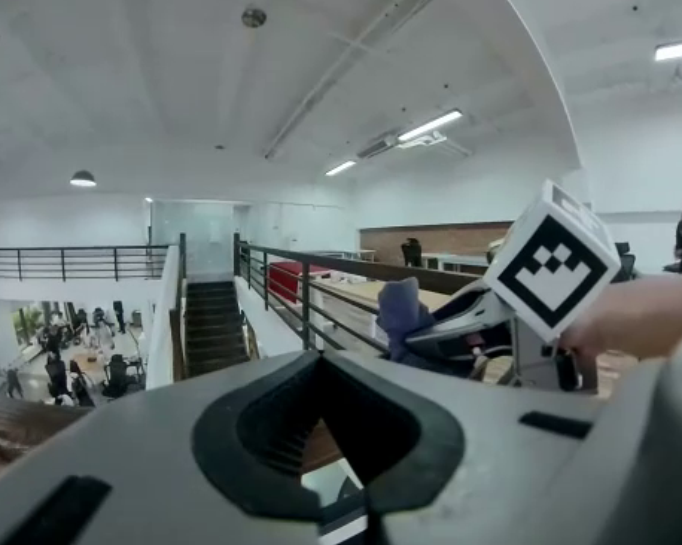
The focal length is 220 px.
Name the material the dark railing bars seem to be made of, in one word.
Metal
closer one? the point @ <399, 304> / pixel <511, 173>
Answer in JSON.
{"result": "point @ <399, 304>"}
I need the actual distance from pixel <285, 343> to the point @ <399, 304>, not the on-screen one. Answer in meters. Answer in JSON.
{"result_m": 2.28}
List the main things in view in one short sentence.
I can see a staircase, dark railings, ceiling lights, office chairs, a cube with a black-and-white marker, and part of a person's arm.
What's the z-distance of pixel <262, 304> from the camera? Answer in meters. Answer in JSON.
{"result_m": 3.41}
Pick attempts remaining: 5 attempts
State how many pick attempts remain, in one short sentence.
There are 5 attempts remaining.
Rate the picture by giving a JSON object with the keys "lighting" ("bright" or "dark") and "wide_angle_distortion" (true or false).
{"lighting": "bright", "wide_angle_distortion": true}
